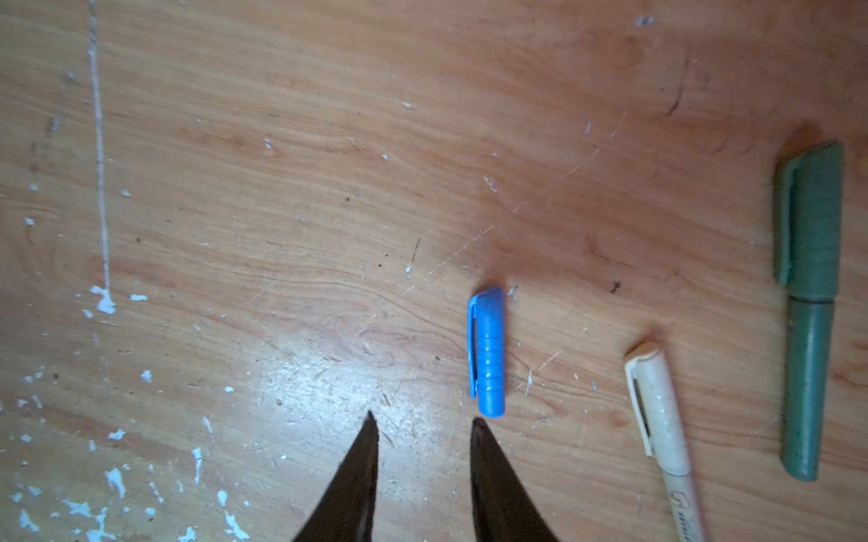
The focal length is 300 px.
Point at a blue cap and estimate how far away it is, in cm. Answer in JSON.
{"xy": [487, 351], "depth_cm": 14.0}
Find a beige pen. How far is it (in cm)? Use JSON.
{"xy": [659, 422], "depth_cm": 13.8}
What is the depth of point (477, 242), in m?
0.146
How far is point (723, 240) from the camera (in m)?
0.135
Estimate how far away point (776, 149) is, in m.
0.128
